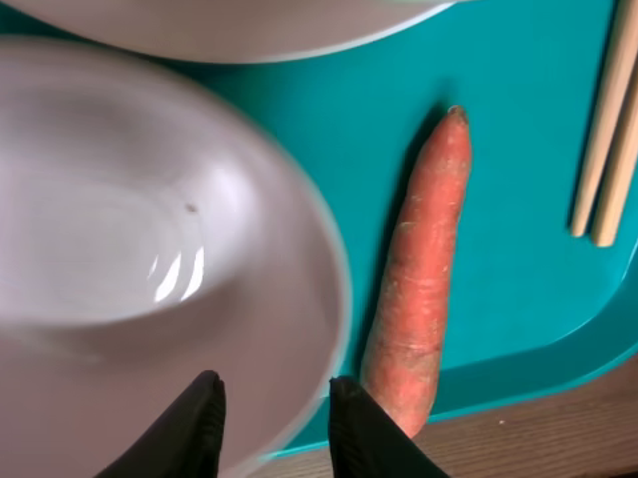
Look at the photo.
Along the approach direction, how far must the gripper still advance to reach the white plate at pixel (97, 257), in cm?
4.3 centimetres
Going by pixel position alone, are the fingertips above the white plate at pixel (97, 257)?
no
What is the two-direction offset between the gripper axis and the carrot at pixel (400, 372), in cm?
right: 4.3 centimetres, then down: 3.5 centimetres
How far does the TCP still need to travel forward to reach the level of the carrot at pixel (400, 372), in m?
0.044 metres
